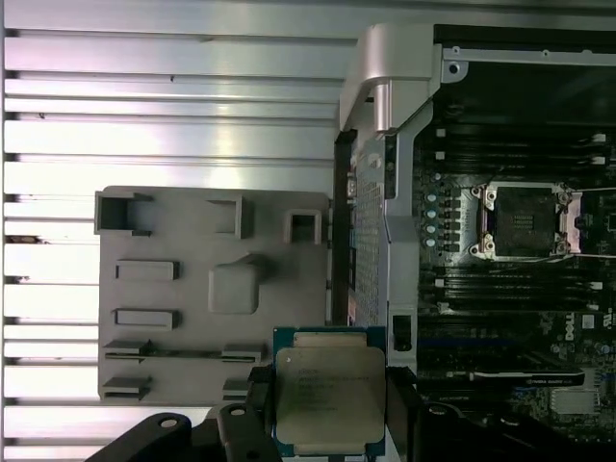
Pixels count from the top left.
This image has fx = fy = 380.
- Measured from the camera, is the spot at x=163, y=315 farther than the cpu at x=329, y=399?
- yes
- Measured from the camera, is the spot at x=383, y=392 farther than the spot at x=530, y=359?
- no
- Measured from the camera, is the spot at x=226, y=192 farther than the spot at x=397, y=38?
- yes
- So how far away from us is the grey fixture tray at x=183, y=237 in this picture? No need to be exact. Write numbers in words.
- thirty-six centimetres
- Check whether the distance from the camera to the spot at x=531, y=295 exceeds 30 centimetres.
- yes
